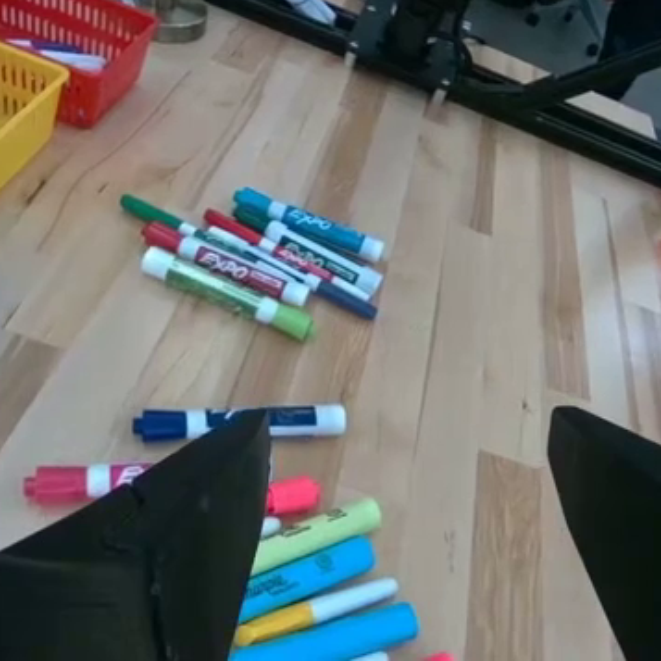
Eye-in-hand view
Q1. The white cap at (158, 260) left of the gripper? Return a boolean.
A1. True

Q2. How far should I advance the hand so its fingertips are level with the white cap at (158, 260)? Roughly is fine.
A2. ~28 cm

